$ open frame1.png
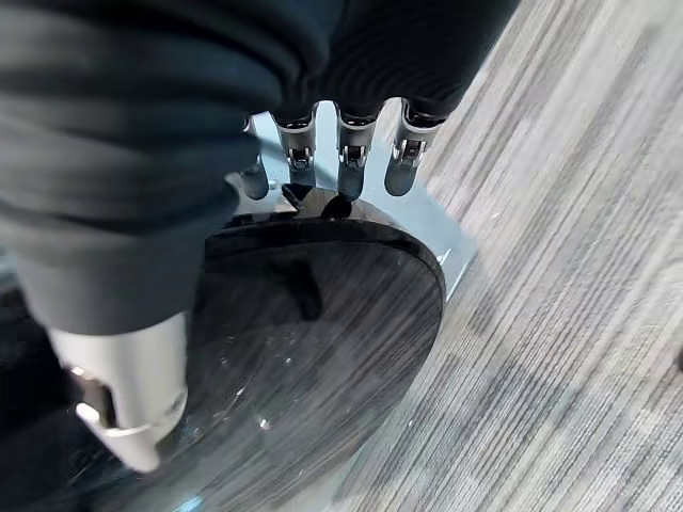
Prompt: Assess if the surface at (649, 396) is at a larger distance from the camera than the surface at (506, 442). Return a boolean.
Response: false

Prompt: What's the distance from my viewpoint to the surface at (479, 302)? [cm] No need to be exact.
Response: roughly 57 cm

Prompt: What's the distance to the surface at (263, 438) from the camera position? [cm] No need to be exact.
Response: roughly 24 cm

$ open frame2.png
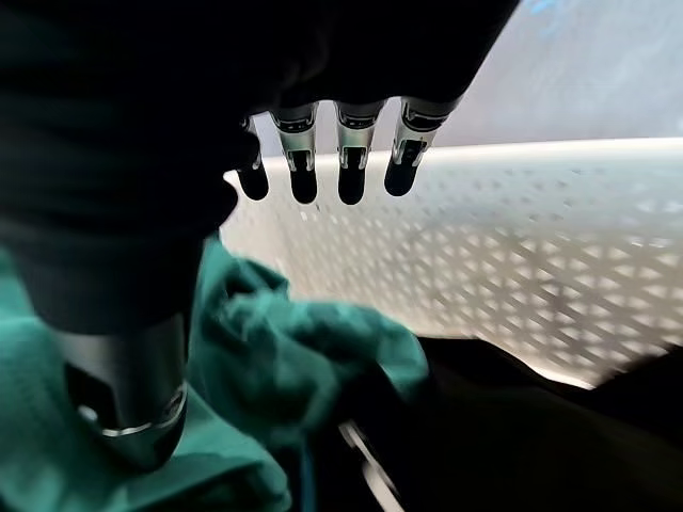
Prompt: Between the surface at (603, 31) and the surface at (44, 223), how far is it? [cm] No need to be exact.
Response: roughly 41 cm

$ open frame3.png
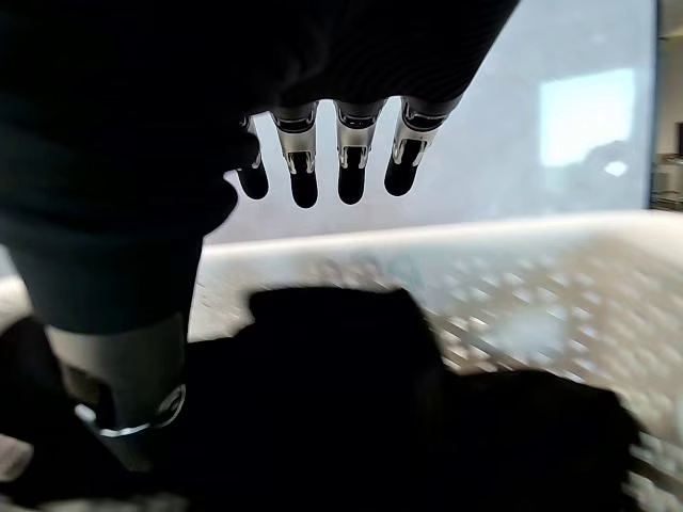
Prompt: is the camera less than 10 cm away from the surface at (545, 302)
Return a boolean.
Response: false

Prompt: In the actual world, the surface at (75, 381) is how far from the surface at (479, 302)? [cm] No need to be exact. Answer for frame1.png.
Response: roughly 58 cm

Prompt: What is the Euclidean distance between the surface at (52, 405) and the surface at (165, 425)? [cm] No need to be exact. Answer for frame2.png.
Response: roughly 3 cm

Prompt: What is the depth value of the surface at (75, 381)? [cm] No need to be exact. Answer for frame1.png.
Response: roughly 8 cm

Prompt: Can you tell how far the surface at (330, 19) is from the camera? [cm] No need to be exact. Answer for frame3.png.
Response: roughly 6 cm

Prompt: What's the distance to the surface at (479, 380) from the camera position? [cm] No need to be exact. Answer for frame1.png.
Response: roughly 55 cm

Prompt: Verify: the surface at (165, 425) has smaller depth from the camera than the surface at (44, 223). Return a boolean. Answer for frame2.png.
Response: false

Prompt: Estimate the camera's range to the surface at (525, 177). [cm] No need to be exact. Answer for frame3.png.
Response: roughly 42 cm

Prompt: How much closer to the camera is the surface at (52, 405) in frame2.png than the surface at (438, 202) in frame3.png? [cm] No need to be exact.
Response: 37 cm

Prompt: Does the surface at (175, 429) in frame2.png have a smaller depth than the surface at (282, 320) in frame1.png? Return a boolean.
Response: true

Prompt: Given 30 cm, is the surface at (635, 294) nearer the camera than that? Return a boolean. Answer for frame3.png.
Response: true

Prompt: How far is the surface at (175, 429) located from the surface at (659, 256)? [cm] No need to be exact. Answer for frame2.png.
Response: roughly 21 cm

